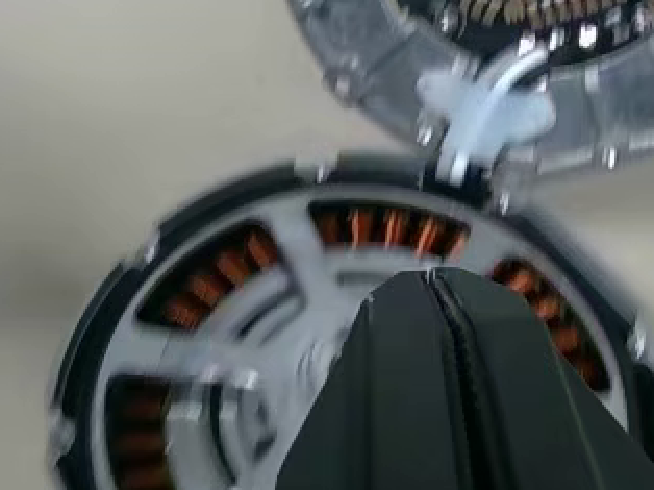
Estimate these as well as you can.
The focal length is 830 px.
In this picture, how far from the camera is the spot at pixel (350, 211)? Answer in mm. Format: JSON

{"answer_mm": 137}

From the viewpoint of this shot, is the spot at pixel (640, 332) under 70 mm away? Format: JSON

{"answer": false}

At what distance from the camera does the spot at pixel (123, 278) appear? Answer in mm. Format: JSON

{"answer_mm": 136}

